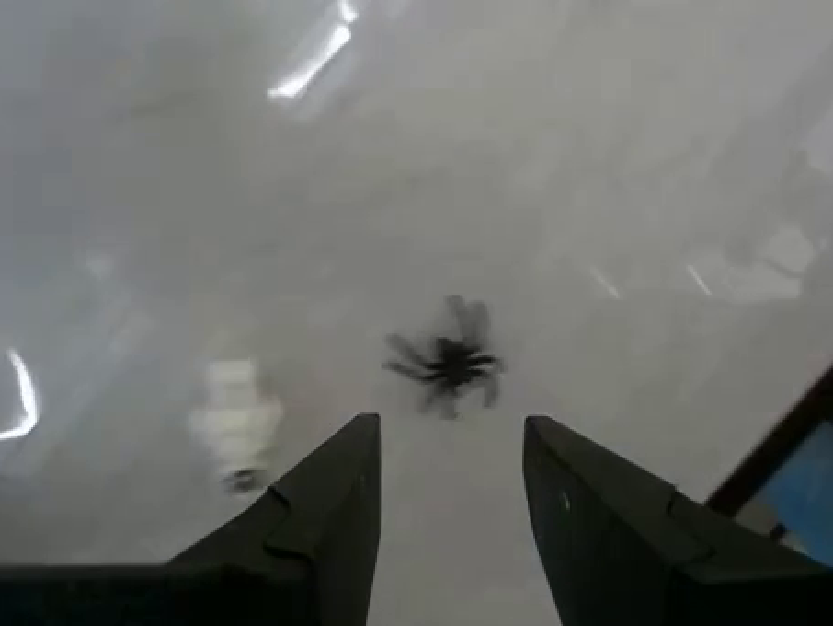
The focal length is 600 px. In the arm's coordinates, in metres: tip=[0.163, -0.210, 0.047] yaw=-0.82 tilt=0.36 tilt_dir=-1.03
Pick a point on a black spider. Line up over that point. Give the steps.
Black spider: at (462, 369)
Where the gripper would land: (372, 336)
Offset right in the image ≈ 0.025 m
Offset up in the image ≈ -0.014 m
Image right, in the arm's axes = (cos(yaw), sin(yaw)) = (cos(-0.82), sin(-0.82)) = (0.682, -0.731)
Image up, in the arm's axes = (-sin(yaw), cos(yaw)) = (0.731, 0.682)
Move = offset right * image right + offset up * image up = 0.025 * (0.682, -0.731) + (-0.014) * (0.731, 0.682) = (0.007, -0.028) m
Goal = tip + move = (0.163, -0.210) + (0.007, -0.028) = (0.170, -0.238) m
Length of the move = sqrt(0.007^2 + (-0.028)^2) = 0.029 m
Lined up already (within 0.02 m)? 0.029 >= 0.02, so no
